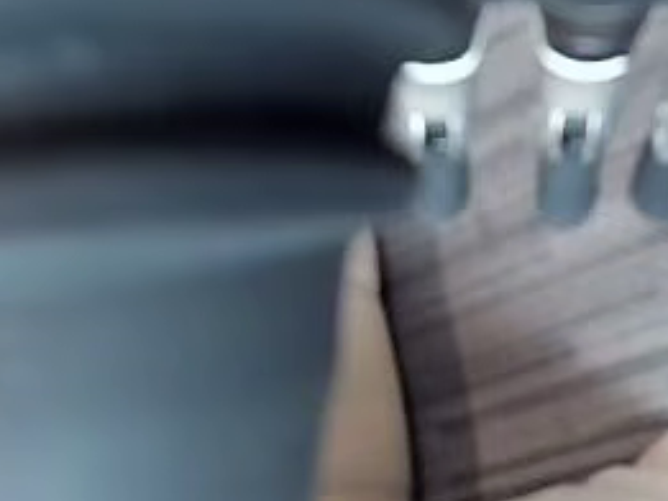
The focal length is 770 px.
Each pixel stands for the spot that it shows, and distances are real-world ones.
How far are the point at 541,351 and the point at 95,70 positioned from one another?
587 mm

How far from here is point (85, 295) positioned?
0.186 feet

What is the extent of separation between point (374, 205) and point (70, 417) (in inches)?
1.04

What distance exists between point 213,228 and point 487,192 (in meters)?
0.638

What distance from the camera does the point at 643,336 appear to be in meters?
0.554

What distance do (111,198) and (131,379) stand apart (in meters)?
0.013

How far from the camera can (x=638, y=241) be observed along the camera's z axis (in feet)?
1.893

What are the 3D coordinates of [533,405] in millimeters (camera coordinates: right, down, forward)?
(158, 123, 597)

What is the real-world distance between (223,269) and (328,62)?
0.056ft

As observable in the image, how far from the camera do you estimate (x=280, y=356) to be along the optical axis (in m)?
0.062

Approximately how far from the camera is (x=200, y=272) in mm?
59

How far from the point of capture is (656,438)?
527 mm

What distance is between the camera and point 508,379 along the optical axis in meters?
0.619

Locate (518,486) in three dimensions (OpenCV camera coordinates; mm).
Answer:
(144, 189, 588)

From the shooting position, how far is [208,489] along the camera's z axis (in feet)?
0.195

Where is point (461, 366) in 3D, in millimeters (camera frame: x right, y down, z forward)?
(108, 99, 651)

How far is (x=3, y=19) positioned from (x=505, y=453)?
1.961 feet

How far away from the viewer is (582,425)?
22.30 inches
